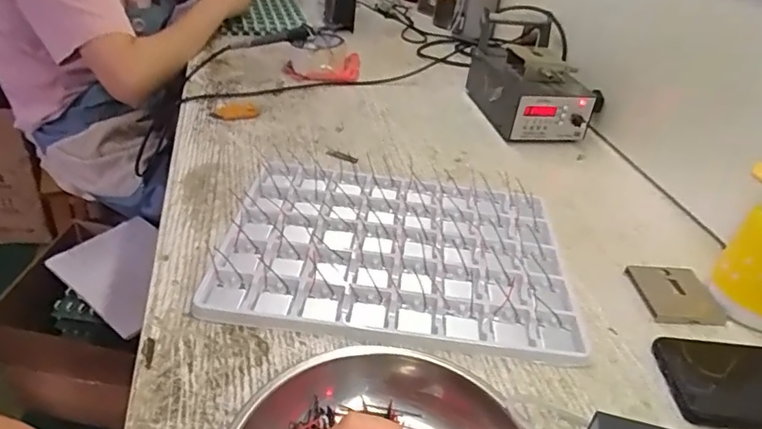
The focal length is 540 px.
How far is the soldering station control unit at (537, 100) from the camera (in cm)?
78.4
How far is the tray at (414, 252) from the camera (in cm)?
50.4
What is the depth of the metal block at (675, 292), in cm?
49.3
